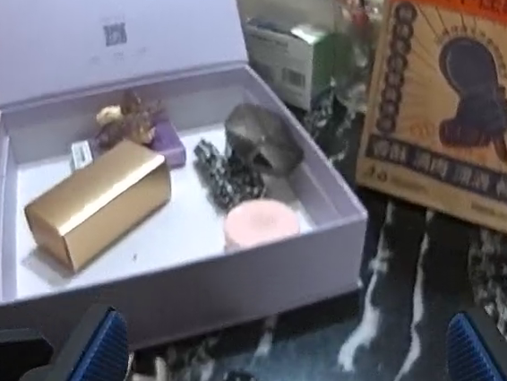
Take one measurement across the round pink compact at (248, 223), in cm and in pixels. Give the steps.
Physical size ≈ 4.8 cm
Opposite edges: (224, 229), (295, 214)
Size in the image = sqrt((295 - 224)^2 + (229 - 214)^2) = 73 px
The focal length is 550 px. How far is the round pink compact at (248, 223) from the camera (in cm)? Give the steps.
Distance from the camera = focal length * physical size / size in the image = 550 * 4.8 / 73 = 36.2 cm
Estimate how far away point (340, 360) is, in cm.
29.9
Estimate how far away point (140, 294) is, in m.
0.279
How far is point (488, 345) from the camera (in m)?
0.102
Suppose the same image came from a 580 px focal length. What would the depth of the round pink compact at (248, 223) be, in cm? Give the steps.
Distance from the camera = focal length * physical size / size in the image = 580 * 4.8 / 73 = 38.1 cm
